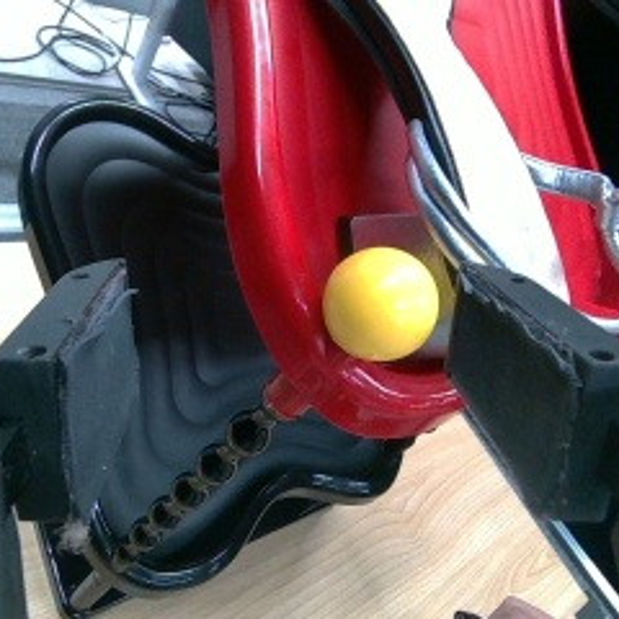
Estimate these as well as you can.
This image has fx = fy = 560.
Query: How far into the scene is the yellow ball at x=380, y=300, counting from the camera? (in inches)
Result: ~5.7 inches
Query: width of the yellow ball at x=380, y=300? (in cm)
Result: ~3.0 centimeters
